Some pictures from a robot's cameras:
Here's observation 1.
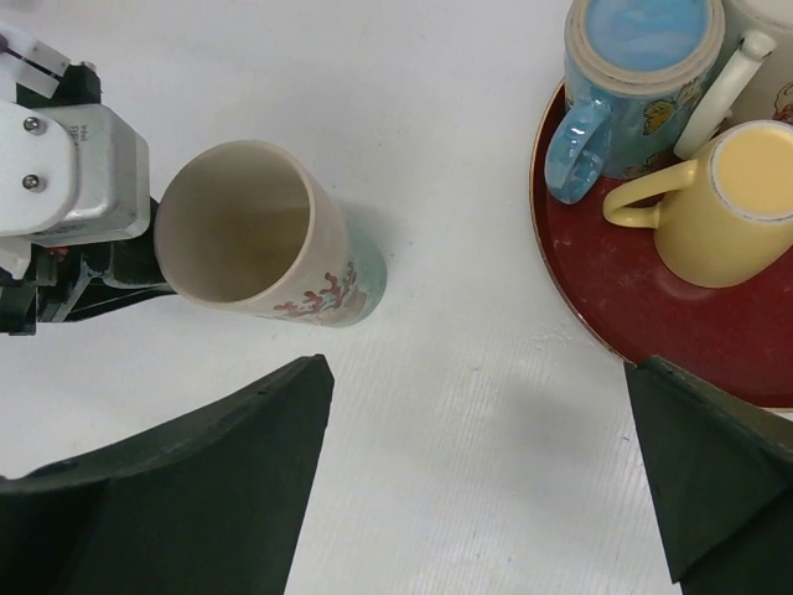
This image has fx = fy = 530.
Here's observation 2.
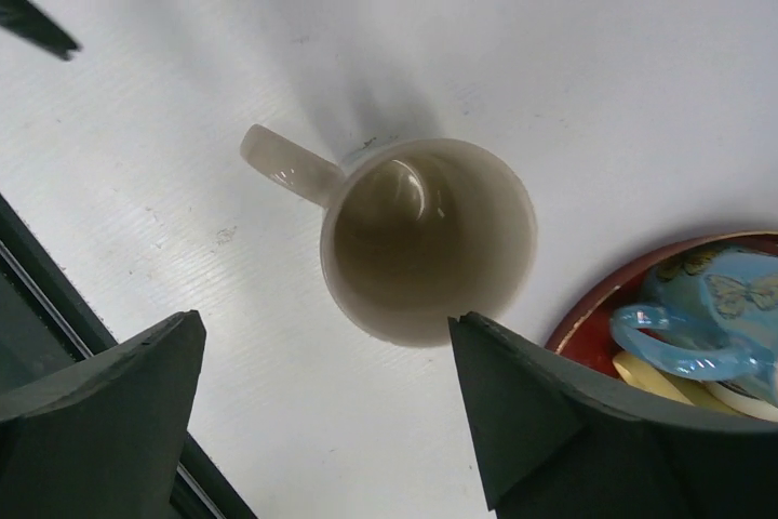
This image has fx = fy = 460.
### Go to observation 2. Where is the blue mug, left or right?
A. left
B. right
B

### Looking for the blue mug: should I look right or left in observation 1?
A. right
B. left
A

